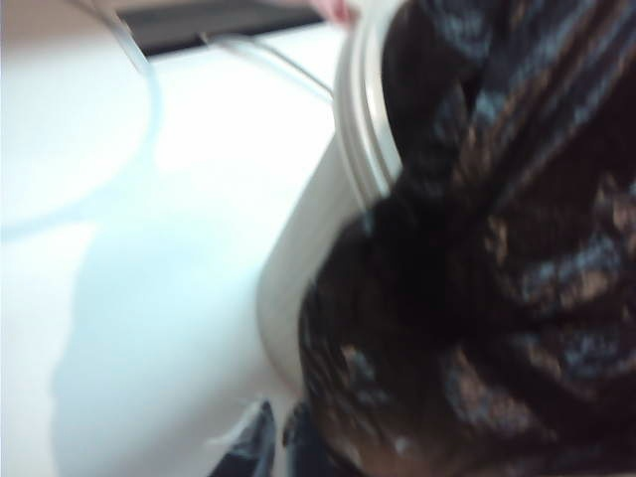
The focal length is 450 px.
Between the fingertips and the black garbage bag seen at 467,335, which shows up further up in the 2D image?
the black garbage bag seen at 467,335
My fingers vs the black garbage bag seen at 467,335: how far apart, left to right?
2.0 inches right
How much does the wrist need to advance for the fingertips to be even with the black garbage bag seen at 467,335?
roughly 1.5 inches
